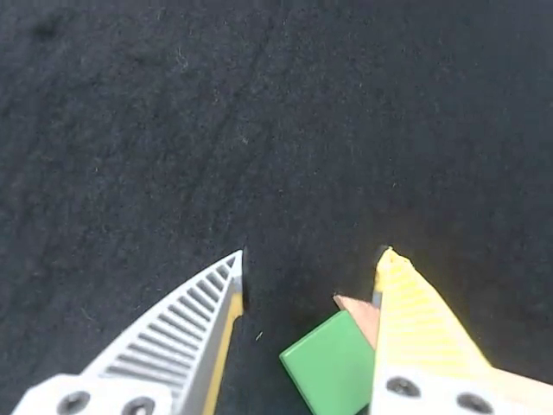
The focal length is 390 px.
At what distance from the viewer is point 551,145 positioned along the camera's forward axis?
0.22 metres

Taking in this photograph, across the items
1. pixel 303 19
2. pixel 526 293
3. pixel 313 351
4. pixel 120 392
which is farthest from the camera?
pixel 303 19

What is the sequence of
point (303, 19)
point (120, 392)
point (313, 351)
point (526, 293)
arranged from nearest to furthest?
point (120, 392) → point (313, 351) → point (526, 293) → point (303, 19)

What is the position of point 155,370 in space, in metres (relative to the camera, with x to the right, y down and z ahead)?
(-0.023, 0.035, 0.082)

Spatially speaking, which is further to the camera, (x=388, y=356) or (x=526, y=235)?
(x=526, y=235)

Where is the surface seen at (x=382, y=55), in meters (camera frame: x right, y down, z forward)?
(0.065, -0.083, 0.223)

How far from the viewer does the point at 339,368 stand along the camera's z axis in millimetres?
164

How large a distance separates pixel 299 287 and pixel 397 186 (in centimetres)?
7.3

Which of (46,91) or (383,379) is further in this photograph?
(46,91)

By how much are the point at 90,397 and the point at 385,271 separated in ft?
0.28

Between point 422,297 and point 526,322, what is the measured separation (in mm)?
123

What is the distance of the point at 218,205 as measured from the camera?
0.18 m

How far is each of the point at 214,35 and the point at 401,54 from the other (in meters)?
0.11

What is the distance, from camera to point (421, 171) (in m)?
0.20

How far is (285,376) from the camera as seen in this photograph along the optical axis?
0.17 metres

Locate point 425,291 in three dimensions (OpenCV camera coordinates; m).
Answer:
(0.043, 0.024, 0.108)

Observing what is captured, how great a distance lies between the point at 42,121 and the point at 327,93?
0.14m

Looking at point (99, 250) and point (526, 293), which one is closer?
point (99, 250)

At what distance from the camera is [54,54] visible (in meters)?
0.19

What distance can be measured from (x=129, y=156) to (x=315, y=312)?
4.36 inches

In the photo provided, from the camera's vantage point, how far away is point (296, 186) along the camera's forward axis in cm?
19.1

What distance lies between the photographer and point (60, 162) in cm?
17.6

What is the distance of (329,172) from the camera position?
0.644 feet
